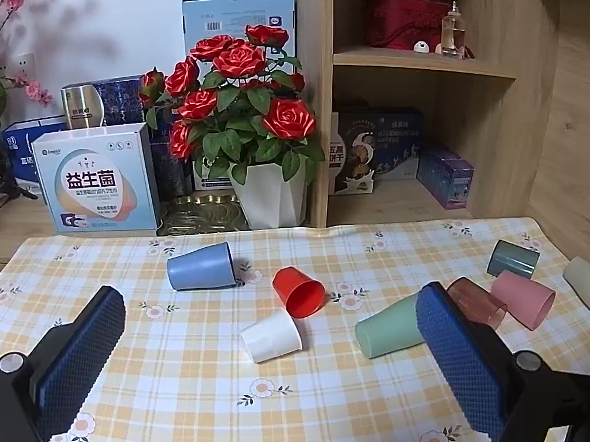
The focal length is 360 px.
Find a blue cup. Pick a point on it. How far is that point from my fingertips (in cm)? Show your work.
Where the fingertips would meet: pixel (267, 276), depth ~ 13.1 cm
Blue cup: pixel (204, 268), depth ~ 54.5 cm
Forward = object depth - fingertip depth = 54.5 - 13.1 = 41.4 cm
Right of the fingertips ~ -9.9 cm
Down from the fingertips ~ 9.8 cm
Total distance = sqrt(forward**2 + right**2 + down**2) = sqrt(41.4**2 + (-9.9)**2 + 9.8**2) = 43.7 cm
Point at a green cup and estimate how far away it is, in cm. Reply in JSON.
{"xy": [389, 331], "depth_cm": 42.3}
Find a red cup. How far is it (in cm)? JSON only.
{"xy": [301, 294], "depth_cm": 53.9}
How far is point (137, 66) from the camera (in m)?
0.91
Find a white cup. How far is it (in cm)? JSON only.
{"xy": [272, 336], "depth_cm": 43.0}
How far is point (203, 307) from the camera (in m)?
0.54
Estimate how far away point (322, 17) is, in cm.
54.6
